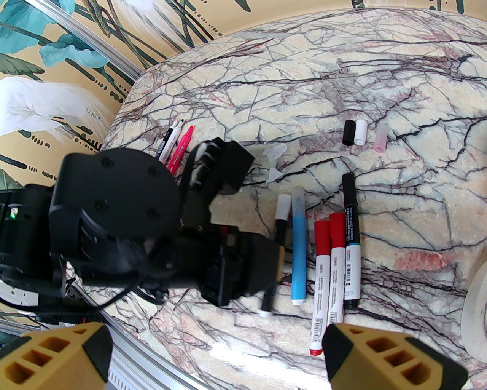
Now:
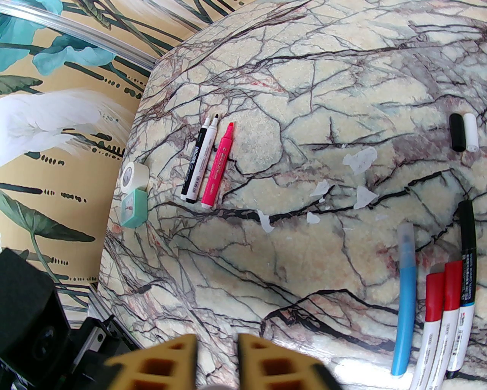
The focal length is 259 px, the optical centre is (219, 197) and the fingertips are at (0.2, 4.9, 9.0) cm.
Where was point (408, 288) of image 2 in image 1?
[299, 230]
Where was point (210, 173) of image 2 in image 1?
[171, 160]
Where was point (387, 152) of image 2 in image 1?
[294, 146]
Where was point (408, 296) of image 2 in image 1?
[299, 236]
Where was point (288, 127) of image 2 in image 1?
[231, 130]
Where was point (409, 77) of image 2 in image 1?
[322, 98]
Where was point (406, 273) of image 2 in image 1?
[297, 222]
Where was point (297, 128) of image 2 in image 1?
[236, 131]
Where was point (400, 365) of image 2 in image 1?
[298, 291]
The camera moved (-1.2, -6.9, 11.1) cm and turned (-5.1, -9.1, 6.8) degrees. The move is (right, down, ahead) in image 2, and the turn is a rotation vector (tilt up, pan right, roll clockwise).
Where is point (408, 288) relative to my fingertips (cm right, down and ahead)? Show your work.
Same point in image 1: (299, 230)
Lens distortion: too large to triangulate
Depth by eye ~ 14.2 cm
Right of the camera ~ 14.3 cm
Down from the camera ~ 6.9 cm
From the fingertips = (right, down, depth) - fingertips = (14.3, 6.9, 14.2) - (0.2, 4.9, 9.0) = (14.1, 2.0, 5.2) cm
Would the fingertips close on that exact spot? no
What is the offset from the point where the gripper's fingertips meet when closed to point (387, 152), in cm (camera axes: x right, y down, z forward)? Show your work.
Same point in image 1: (294, 146)
Lens distortion: too large to triangulate
Depth by eye ~ 19.1 cm
Right of the camera ~ 15.2 cm
Down from the camera ~ -4.1 cm
From the fingertips = (right, down, depth) - fingertips = (15.2, -4.1, 19.1) - (0.2, 4.9, 9.0) = (15.0, -9.0, 10.1) cm
Would the fingertips close on that exact spot? no
